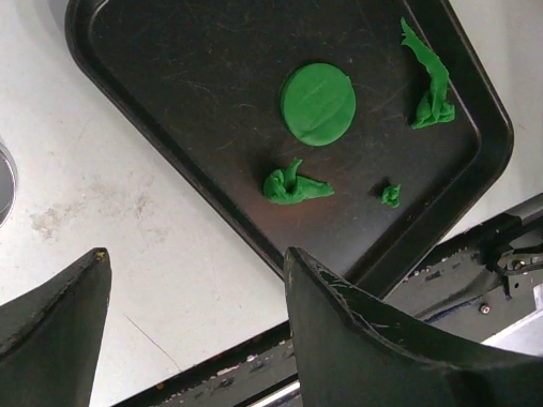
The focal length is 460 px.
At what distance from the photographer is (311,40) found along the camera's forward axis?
0.357 m

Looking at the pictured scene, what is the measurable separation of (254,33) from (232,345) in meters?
0.255

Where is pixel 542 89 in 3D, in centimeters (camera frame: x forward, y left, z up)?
(47.5, -25.3, 10.9)

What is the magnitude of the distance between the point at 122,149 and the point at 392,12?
0.786 feet

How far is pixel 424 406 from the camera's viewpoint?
6.1 centimetres

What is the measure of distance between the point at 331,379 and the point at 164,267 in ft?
0.885

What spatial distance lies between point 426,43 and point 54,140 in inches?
12.14

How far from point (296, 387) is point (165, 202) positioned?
0.221 m

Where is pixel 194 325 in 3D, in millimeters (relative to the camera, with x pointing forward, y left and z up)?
(376, 65, -100)

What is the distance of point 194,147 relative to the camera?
0.337 metres

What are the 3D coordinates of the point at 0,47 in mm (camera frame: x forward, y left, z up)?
(265, 169, 98)

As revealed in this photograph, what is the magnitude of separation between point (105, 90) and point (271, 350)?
26.5cm

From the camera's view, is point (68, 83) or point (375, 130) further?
point (375, 130)

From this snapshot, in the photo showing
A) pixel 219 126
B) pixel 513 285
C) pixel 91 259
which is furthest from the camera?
pixel 513 285

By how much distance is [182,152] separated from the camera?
334mm

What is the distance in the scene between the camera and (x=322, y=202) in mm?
399

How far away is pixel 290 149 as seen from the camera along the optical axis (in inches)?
14.67

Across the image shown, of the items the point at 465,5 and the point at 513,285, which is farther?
the point at 513,285

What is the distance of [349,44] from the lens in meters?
0.372

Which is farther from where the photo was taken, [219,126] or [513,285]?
[513,285]

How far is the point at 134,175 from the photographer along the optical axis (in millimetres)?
323

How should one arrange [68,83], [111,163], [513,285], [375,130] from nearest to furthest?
[68,83], [111,163], [375,130], [513,285]

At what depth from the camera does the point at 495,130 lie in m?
0.440
